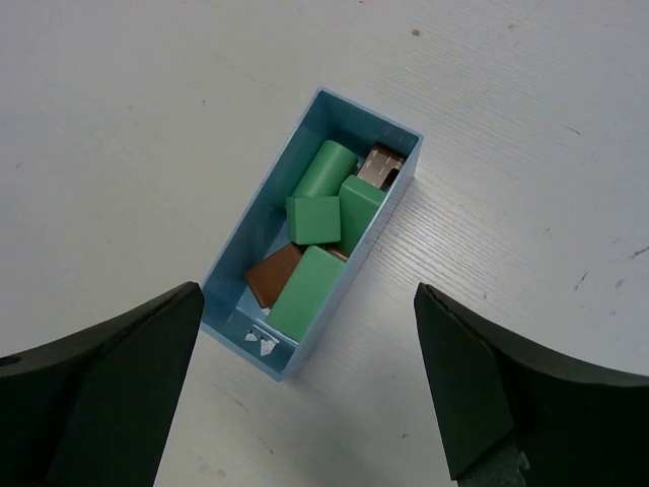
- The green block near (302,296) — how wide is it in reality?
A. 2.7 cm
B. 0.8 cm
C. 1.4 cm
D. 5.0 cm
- A
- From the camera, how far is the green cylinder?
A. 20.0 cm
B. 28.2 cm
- B
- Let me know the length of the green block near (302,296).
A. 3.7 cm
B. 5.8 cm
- B
